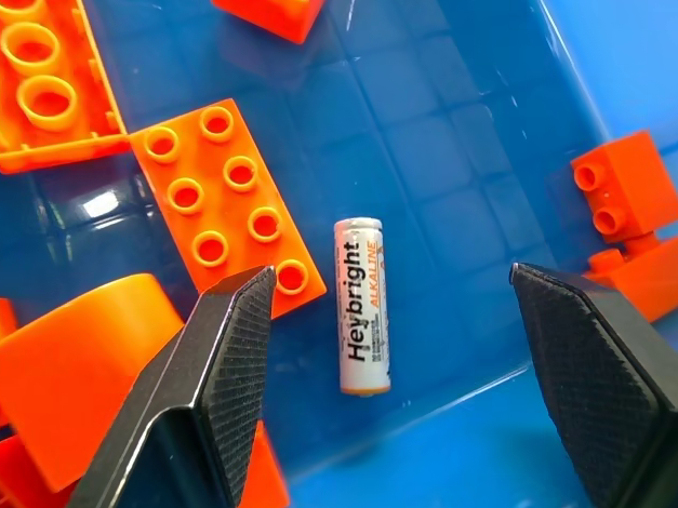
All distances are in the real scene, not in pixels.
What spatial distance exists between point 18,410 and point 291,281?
6.4 cm

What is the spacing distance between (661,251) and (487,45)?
3.62 inches

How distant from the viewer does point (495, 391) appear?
0.137 meters

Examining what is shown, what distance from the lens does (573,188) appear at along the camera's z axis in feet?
0.504

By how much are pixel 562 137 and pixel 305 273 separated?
110mm

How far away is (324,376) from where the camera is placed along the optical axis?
0.129m

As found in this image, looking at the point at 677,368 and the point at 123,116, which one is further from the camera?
the point at 123,116

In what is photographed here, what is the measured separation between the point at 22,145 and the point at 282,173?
69 millimetres

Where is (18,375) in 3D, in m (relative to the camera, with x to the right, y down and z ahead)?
(-0.061, 0.023, 0.079)

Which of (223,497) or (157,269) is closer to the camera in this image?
(223,497)

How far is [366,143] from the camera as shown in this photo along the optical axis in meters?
0.142

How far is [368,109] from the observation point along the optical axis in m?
0.144

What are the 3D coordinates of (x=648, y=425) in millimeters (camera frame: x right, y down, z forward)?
(43, 24, 59)

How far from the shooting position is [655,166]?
14.0cm

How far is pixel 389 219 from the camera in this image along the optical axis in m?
0.140

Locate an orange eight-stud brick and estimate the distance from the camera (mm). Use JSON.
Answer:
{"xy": [226, 197], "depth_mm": 114}

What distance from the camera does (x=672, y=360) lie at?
2.45 inches

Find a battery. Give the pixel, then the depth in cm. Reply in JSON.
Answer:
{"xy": [363, 305], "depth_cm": 12.0}
